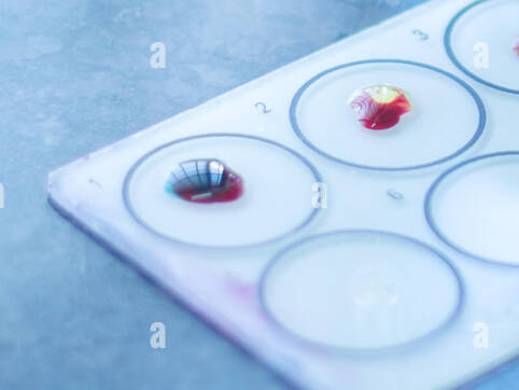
Let me know the length of the circular well seen at (361, 290). Measure in mm. Answer in a sentence.
It measures roughly 22mm.
Please tell me the depth of the circular well seen at (361, 290) as seen from the camera. Measure in mm. Tell me briefly.
Roughly 322mm.
